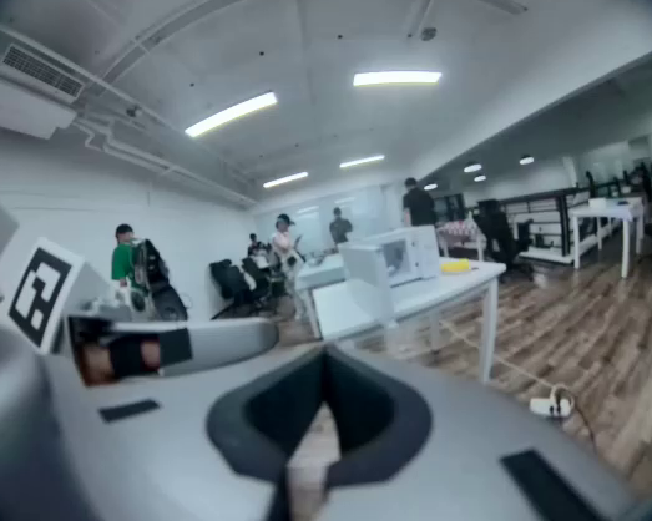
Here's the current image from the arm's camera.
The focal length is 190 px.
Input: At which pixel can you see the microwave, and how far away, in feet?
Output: x=408, y=254, 3 feet
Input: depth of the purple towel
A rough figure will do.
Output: Not found
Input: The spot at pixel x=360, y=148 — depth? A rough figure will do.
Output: 18 feet
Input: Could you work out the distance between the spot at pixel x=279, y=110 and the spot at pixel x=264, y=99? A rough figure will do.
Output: 6 feet
